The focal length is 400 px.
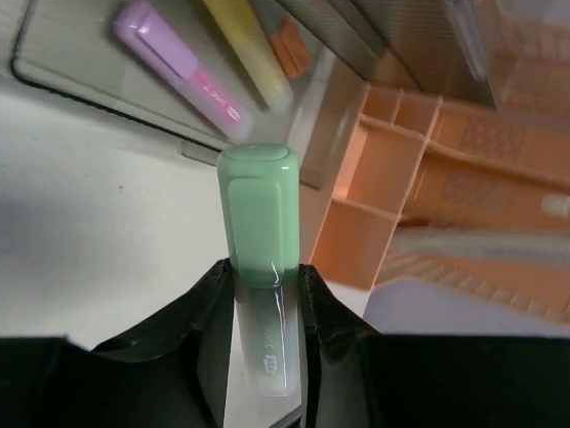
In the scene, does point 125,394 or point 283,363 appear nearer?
point 125,394

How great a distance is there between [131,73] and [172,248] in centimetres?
12.8

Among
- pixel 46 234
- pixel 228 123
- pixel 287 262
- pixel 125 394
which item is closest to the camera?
pixel 125 394

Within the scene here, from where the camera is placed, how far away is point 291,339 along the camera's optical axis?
15.7cm

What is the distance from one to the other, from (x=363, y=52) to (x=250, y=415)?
0.445m

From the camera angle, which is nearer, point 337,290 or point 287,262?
point 287,262

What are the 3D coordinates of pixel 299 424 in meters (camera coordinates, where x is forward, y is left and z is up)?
(0.639, -0.024, -0.341)

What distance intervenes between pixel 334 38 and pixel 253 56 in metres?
0.055

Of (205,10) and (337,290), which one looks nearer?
(205,10)

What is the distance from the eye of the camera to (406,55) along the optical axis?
23.7 cm

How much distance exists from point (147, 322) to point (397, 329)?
720 millimetres

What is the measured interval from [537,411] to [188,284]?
317 millimetres

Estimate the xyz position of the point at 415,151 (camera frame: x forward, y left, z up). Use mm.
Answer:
(402, -130, 62)

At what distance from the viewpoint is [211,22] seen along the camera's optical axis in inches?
10.11

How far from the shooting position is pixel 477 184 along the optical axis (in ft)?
1.934

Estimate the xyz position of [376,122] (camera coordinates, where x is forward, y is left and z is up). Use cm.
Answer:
(39.4, -8.9, 8.8)

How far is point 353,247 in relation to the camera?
16.66 inches

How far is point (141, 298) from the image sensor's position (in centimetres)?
29.2

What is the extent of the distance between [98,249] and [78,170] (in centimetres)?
5.4

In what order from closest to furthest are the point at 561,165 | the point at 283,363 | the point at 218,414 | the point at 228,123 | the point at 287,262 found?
the point at 218,414, the point at 287,262, the point at 283,363, the point at 228,123, the point at 561,165

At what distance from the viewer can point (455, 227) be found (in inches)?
23.87

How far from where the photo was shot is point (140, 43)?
206 millimetres

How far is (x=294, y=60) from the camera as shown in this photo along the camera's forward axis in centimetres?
30.2
